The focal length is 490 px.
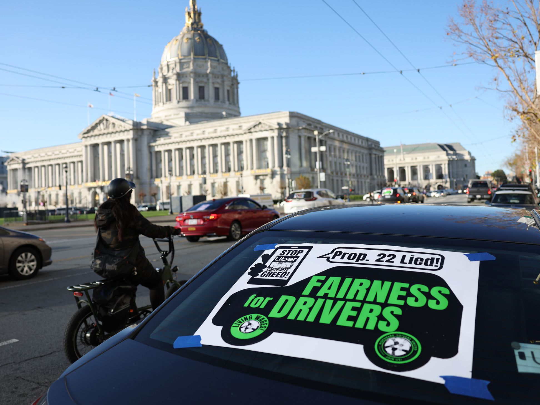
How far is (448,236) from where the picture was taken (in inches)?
80.4

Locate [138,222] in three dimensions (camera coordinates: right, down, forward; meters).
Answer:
(-1.28, 0.20, 4.76)

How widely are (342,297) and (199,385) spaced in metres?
0.63

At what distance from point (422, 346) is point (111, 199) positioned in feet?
12.2

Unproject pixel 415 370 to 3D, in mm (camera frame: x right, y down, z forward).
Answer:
(464, 535, 1551)

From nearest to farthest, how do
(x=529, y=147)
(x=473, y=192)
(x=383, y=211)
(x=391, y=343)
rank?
1. (x=391, y=343)
2. (x=383, y=211)
3. (x=473, y=192)
4. (x=529, y=147)

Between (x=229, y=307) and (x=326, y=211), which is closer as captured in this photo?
(x=229, y=307)

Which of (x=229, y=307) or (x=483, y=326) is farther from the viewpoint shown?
(x=229, y=307)

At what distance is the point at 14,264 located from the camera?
9818mm

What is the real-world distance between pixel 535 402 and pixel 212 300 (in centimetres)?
128

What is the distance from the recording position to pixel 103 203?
183 inches

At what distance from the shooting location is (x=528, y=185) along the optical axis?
21.6 m

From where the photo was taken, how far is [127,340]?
2.08 metres

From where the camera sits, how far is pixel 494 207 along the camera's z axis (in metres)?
3.01

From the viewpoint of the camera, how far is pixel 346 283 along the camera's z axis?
1945 millimetres

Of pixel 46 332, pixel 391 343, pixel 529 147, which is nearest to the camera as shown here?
pixel 391 343

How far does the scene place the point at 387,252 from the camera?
78.9 inches

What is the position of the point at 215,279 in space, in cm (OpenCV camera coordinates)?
(-25, 36, 229)

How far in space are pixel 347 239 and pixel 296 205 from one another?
27095 mm

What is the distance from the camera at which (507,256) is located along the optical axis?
6.26ft

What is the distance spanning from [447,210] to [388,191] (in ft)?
125

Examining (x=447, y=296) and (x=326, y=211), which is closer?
(x=447, y=296)

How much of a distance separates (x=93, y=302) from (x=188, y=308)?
8.54 feet
